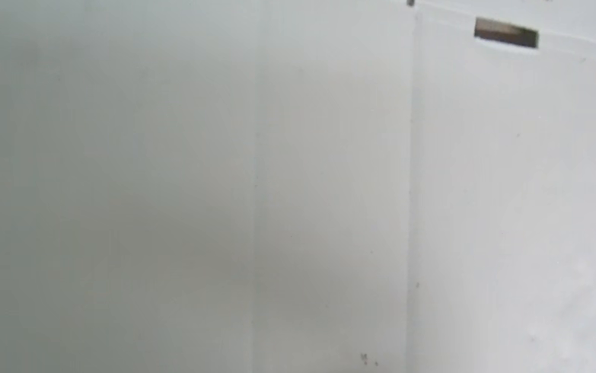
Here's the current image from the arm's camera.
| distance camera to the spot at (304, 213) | 116 mm |
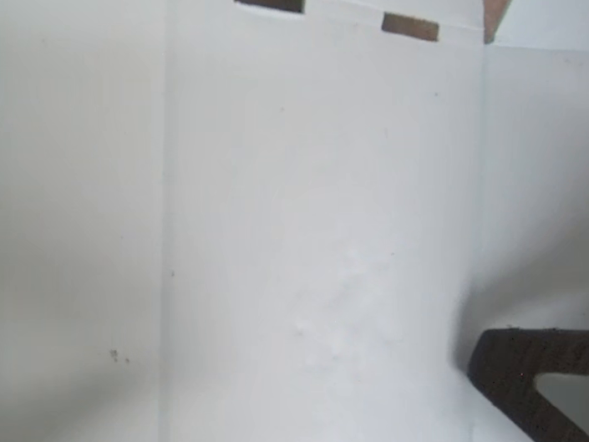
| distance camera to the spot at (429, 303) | 182 mm |
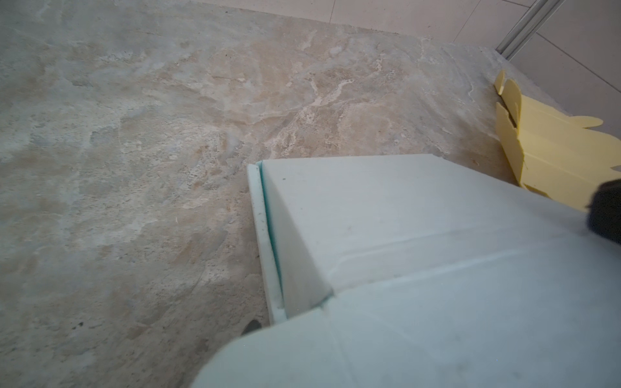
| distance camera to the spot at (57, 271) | 121 mm |
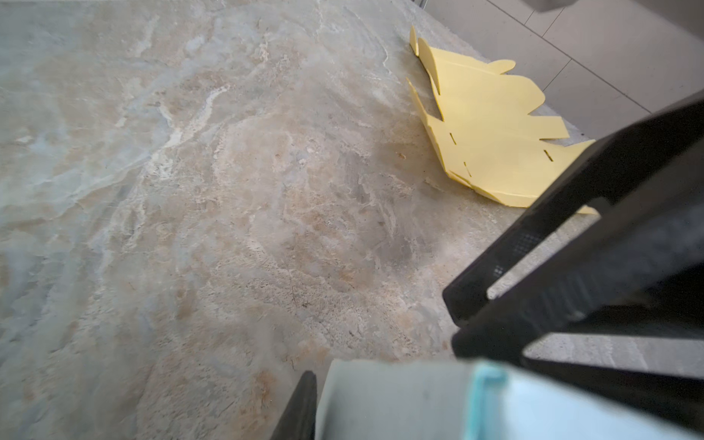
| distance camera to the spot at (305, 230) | 186 mm |
